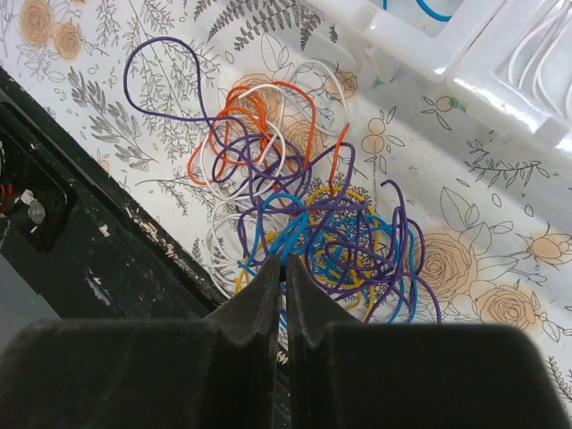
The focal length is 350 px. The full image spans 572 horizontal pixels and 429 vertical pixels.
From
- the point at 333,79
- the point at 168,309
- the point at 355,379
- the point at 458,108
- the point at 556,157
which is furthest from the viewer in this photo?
the point at 168,309

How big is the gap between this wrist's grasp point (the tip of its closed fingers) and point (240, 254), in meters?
0.097

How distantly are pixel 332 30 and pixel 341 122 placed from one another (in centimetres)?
5.3

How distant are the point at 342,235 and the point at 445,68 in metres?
0.111

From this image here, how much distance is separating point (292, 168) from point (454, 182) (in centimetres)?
9.3

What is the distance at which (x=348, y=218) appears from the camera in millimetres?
205

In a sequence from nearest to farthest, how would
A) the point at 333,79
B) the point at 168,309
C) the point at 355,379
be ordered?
1. the point at 355,379
2. the point at 333,79
3. the point at 168,309

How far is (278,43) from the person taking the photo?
21.4 cm

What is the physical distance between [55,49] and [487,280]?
0.354 m

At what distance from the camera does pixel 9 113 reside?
31.8cm

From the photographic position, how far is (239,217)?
0.236 metres

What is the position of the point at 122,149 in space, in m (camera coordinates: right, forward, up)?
(-0.126, 0.269, 0.053)

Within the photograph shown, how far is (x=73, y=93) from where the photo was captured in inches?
11.05

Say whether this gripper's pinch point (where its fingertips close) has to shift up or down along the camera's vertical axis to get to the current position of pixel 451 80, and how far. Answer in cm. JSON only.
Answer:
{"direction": "up", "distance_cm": 6.4}

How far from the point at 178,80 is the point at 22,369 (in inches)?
9.60

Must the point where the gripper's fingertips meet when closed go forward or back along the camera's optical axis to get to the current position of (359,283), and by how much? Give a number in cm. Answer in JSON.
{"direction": "forward", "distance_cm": 6.0}

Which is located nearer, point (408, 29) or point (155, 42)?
point (408, 29)

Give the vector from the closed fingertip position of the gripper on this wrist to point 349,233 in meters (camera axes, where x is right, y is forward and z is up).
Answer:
(0.038, 0.056, 0.010)

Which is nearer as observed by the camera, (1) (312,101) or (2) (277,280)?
(2) (277,280)

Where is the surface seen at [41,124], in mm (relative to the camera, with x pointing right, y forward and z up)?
(-214, 304, 82)

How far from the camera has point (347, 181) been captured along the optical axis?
0.206 metres

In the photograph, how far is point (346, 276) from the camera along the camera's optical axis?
21.0cm

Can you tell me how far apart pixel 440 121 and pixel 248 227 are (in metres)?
0.132

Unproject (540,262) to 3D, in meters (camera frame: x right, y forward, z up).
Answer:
(0.130, 0.177, -0.022)

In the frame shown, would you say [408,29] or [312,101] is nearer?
[408,29]

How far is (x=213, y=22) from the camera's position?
0.228 m

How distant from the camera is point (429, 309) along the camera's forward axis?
7.87 inches
